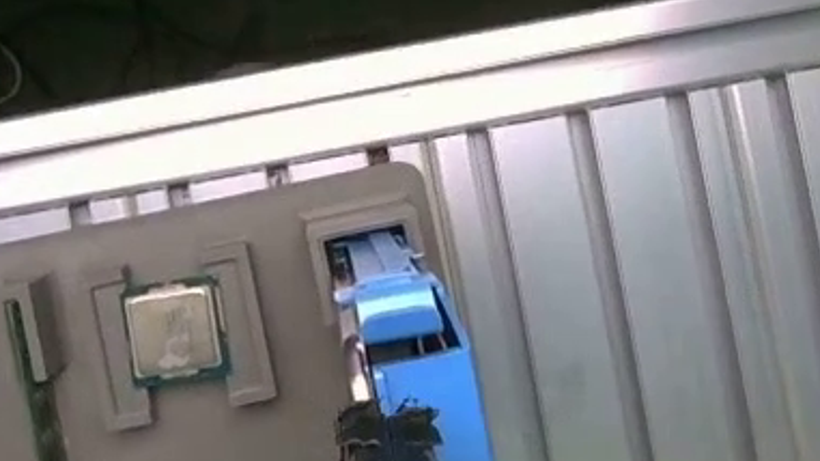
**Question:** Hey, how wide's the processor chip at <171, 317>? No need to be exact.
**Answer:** 3 centimeters

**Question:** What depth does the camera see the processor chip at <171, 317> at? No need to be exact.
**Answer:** 31 centimeters

